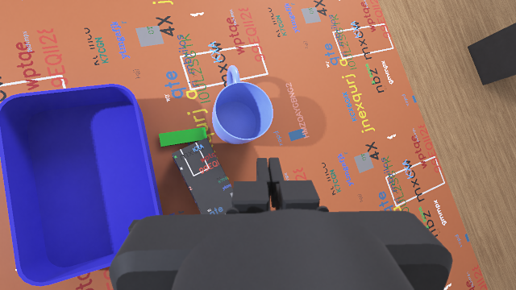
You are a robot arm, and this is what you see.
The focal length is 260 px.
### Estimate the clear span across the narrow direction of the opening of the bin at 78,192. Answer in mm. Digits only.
134

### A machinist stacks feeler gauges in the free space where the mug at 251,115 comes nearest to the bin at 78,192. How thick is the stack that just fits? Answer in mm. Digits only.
91

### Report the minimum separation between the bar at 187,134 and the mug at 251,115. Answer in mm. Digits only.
13

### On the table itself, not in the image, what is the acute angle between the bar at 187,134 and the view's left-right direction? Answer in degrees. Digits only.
13

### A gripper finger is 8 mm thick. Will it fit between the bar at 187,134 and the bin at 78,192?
yes

